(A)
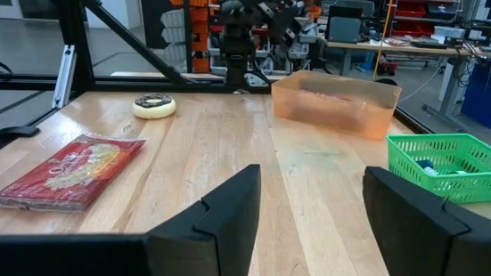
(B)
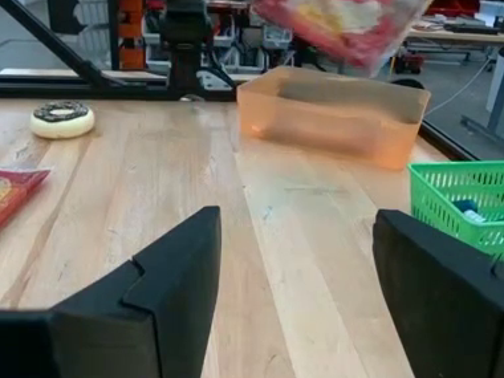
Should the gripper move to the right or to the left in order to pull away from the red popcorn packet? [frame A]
right

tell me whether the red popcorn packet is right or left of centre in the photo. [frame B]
right

